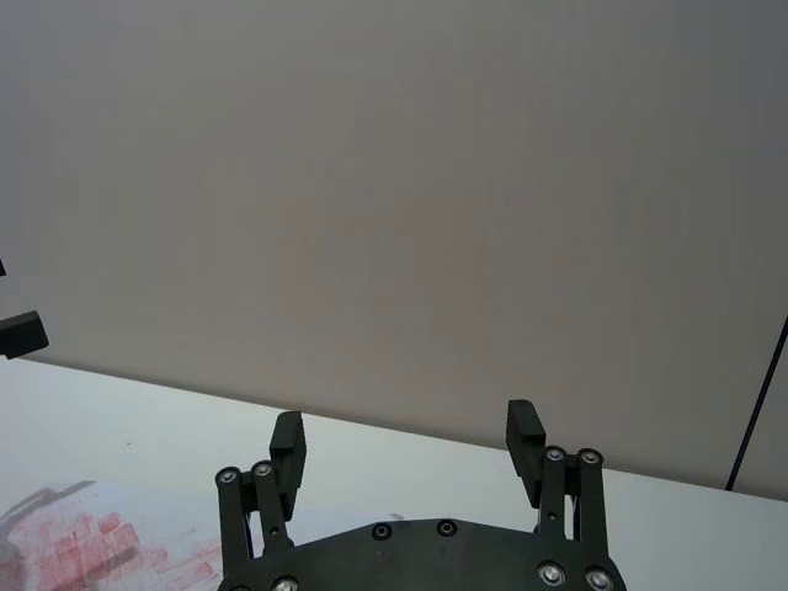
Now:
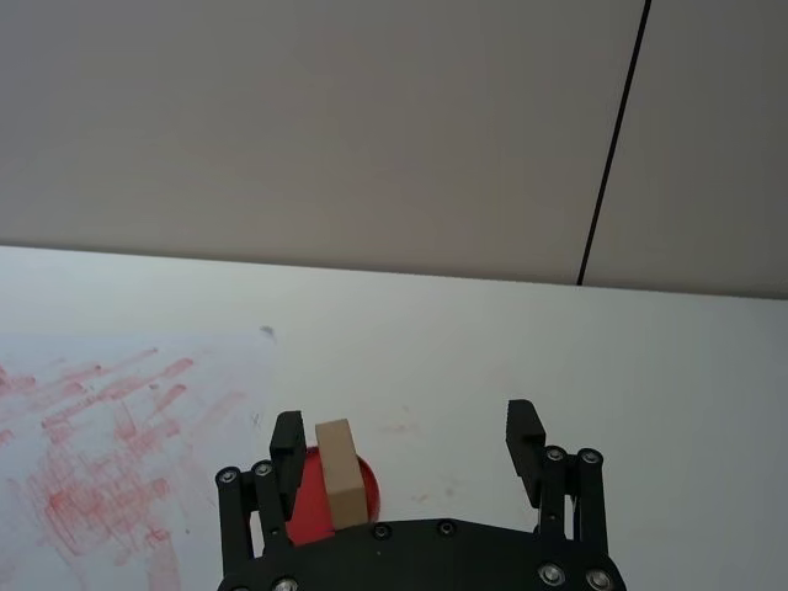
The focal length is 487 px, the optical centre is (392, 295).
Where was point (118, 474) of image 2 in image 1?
out of view
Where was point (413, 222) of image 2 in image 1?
[547, 404]
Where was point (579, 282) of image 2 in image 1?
[728, 487]
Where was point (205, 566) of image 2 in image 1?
out of view
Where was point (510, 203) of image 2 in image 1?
[658, 399]
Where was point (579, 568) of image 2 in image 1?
on the gripper
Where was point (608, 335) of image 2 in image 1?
out of view
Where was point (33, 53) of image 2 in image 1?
[209, 222]
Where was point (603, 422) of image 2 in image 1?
out of view
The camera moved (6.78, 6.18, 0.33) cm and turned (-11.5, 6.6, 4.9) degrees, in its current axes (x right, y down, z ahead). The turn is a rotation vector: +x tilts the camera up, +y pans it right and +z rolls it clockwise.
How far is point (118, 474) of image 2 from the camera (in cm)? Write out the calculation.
In image 1: out of view, so can't triangulate
Estimated depth ~ 27.5 cm
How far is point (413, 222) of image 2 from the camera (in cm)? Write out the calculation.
In image 1: (547, 404)
Lens distortion: small
Corrected for the turn = (547, 404) rotated by (11.5, -6.6, -4.9) degrees = (489, 292)
Parallax in x = 489 - 413 = 76 px
Pixels from centre = 489 - 392 = 97 px
Depth = (focal length * move right - pixels from centre * move ahead) / parallax = (487 * 6.78 - 97 * 0.33) / 76 = (3301.86 - 32.01) / 76 = 3269.85 / 76 = 43.0 cm
